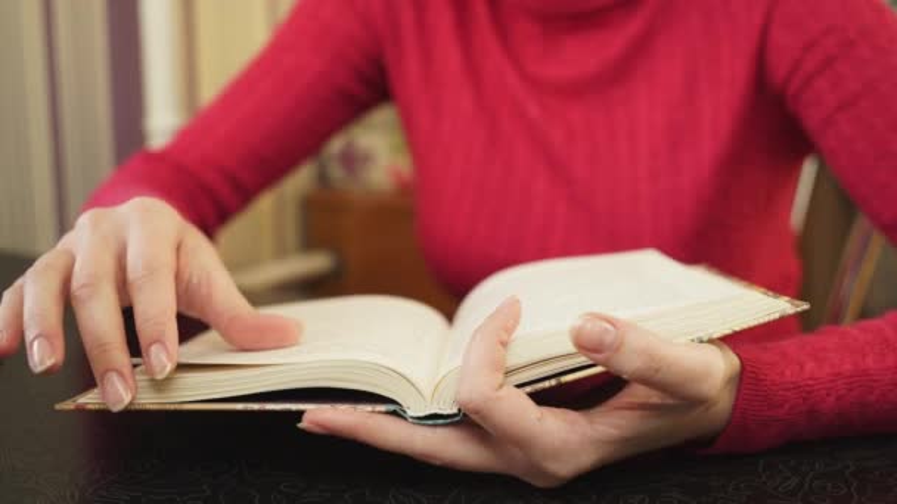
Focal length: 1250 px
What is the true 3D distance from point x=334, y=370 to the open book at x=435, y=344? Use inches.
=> 2.4 in
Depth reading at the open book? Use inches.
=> 19.0 in
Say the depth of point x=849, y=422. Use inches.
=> 18.4 in
